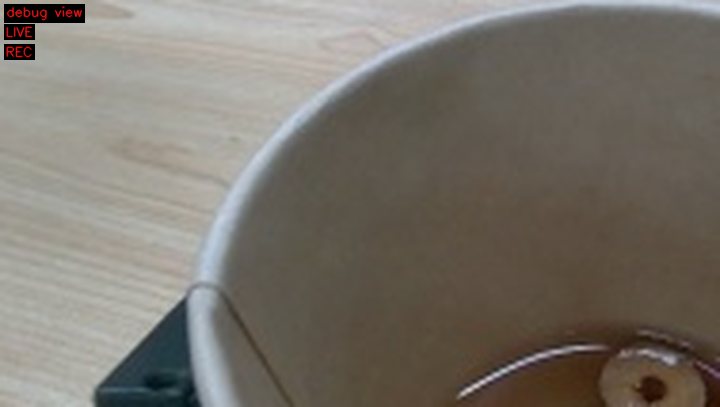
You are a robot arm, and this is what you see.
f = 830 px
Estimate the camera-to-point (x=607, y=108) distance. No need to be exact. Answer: 10 cm.
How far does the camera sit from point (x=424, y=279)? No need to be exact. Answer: 11 cm.
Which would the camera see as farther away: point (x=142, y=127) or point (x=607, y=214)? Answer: Point (x=142, y=127).
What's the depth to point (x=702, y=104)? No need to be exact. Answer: 10 cm.
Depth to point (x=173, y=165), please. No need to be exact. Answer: 22 cm.
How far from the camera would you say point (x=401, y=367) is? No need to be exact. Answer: 11 cm.
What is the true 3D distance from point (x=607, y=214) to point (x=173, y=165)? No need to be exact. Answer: 13 cm.
